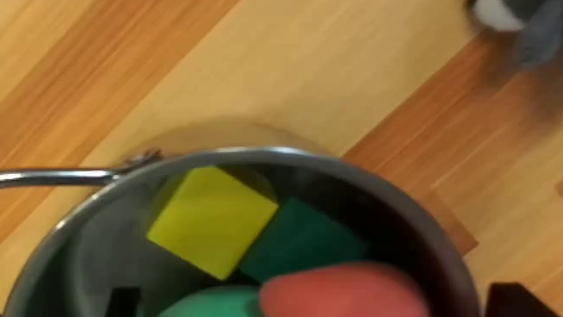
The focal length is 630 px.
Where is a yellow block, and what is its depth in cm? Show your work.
Position in the image: (217, 212)
Edge pixels: (169, 195), (251, 244)
Apparent span = √((251 - 169)² + (244 - 195)²) = 96 px
True span ≈ 3.0 cm
Depth = focal length · true span / apparent span = 630 · 3.0 / 96 = 19.7 cm
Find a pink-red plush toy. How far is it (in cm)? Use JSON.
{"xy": [350, 305], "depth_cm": 17.7}
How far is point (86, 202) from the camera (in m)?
0.156
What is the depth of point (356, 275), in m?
0.184
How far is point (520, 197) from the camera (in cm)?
22.9
